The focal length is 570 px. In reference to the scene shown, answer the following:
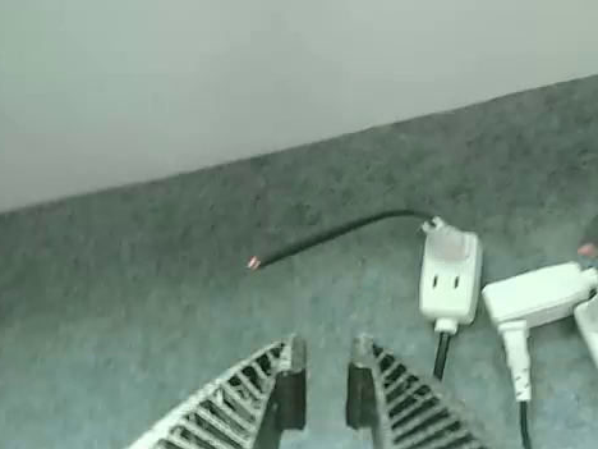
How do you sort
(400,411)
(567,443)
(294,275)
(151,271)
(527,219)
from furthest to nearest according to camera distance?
1. (151,271)
2. (294,275)
3. (527,219)
4. (567,443)
5. (400,411)

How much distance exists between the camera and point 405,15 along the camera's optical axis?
0.321m

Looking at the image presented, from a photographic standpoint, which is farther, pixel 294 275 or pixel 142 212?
pixel 142 212

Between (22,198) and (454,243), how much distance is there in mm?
388

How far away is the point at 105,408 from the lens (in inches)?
15.38

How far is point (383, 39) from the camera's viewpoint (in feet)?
1.101

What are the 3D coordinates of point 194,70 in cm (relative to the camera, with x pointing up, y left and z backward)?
(9.6, 6.5, -36.9)

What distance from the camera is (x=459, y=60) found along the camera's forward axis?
0.345m

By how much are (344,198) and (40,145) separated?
235 mm

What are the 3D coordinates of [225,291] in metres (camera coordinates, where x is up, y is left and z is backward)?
(-0.045, 0.049, -0.391)

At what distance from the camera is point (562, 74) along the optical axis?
34.8cm

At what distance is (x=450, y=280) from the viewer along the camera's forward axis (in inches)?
12.09

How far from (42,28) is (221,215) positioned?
158mm

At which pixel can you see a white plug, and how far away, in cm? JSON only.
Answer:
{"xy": [536, 294], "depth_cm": 27.6}

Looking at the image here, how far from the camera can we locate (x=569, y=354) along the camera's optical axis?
0.283m

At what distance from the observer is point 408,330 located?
0.324 m

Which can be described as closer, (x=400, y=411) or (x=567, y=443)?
(x=400, y=411)

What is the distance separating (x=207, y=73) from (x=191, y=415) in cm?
30.2

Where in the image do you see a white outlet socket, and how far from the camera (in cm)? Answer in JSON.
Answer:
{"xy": [449, 276], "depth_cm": 30.8}
